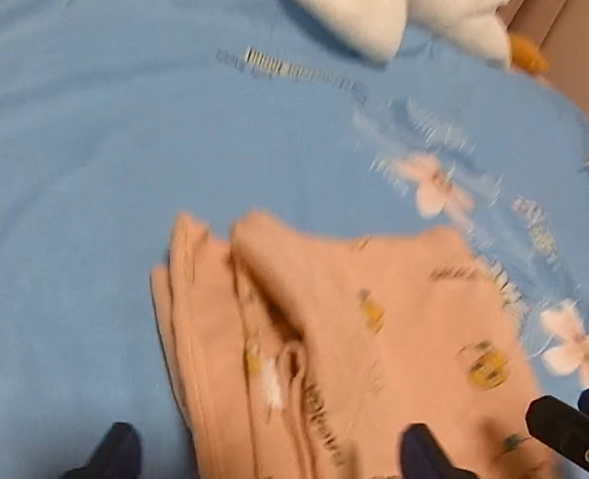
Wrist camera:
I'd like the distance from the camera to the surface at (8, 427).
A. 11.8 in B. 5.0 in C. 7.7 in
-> B
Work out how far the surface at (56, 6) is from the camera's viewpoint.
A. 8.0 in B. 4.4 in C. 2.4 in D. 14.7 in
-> D
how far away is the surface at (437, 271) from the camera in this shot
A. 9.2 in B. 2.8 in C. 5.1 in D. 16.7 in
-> A
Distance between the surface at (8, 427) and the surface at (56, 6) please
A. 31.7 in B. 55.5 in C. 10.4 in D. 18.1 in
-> D
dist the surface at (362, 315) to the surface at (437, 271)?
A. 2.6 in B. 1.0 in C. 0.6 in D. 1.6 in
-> A
